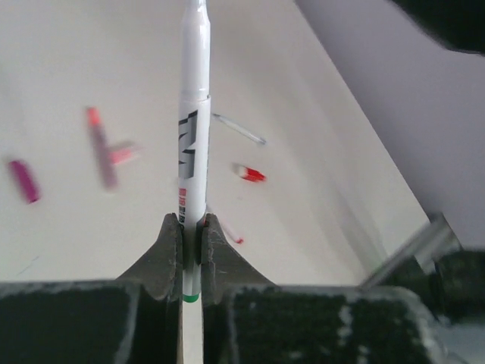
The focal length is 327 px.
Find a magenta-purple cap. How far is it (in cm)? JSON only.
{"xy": [25, 181], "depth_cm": 29.8}
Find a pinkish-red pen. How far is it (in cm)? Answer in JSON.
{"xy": [102, 148], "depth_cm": 35.8}
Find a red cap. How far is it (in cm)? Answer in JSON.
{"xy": [249, 173], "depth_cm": 44.4}
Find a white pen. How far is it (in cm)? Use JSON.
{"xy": [193, 136], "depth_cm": 10.2}
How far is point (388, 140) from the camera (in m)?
0.735
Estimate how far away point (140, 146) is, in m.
0.384
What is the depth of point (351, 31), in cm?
75.9
